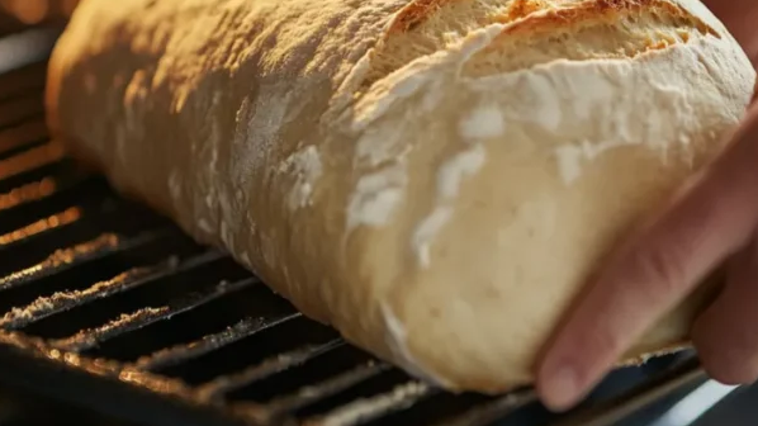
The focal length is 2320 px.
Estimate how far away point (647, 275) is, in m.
0.70
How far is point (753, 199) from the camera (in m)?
0.70
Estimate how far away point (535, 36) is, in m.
0.77
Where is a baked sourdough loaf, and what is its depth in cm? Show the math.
Position in the image: (396, 105)
Endpoints: (64, 37), (702, 162)
Apparent span = √((702 − 64)² + (162 − 37)²) = 650 px
True span ≈ 22.0 cm
Depth = focal length × true span ÷ apparent span = 2320 × 22.0 ÷ 650 = 78.5 cm
